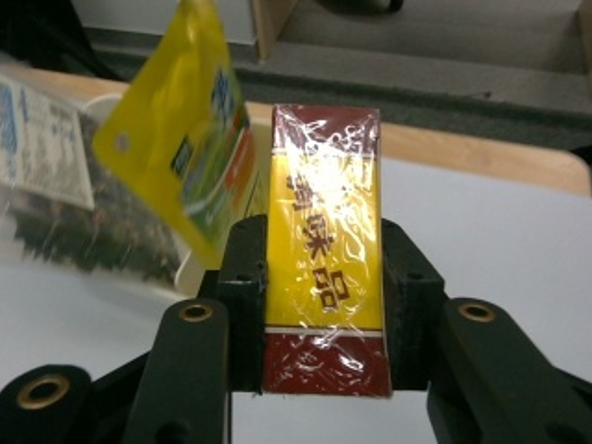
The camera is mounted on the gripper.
The yellow-and-red box at (x=324, y=250) is how far from the camera (centimeters)? 8.8 cm
Depth estimate for the spot at pixel (x=49, y=209), please. Answer in centimeters. 22.3 cm
What is the distance between the camera and the spot at pixel (x=167, y=211) (centimeters)? 17.5 cm
How far back from the lens is the spot at pixel (x=50, y=47) (centimeters)? 141.3 cm
How far is the spot at pixel (x=167, y=211) to the yellow-and-red box at (x=324, y=250) (centimeters)? 10.9 cm
Which is closer to where the photo was taken from, the spot at pixel (x=161, y=176) or the spot at pixel (x=504, y=176)? the spot at pixel (x=161, y=176)
What distance separates the spot at pixel (x=513, y=76) from the camera (centimeters)? 140.9 cm
How far are the spot at pixel (x=49, y=209) and the spot at pixel (x=87, y=261) from each other (centimeters)? 3.8 cm
